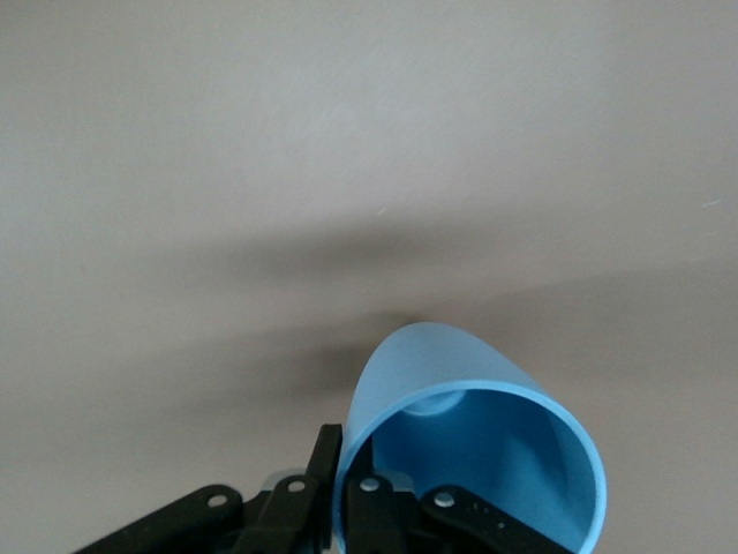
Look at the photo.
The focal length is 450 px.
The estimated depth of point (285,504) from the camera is 0.109 m.
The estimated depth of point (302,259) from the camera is 0.269 m.
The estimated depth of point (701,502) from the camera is 0.316 m.
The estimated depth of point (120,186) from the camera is 0.257 m.
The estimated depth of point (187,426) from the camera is 0.295 m.
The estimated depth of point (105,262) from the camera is 0.268 m.
